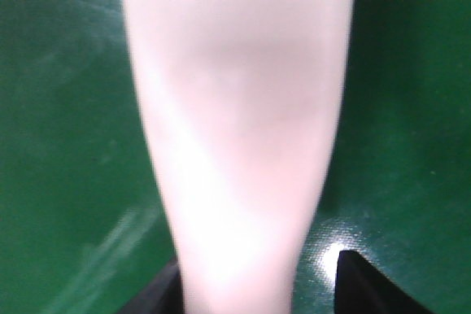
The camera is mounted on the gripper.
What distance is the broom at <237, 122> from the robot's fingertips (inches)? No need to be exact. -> roughly 2 in
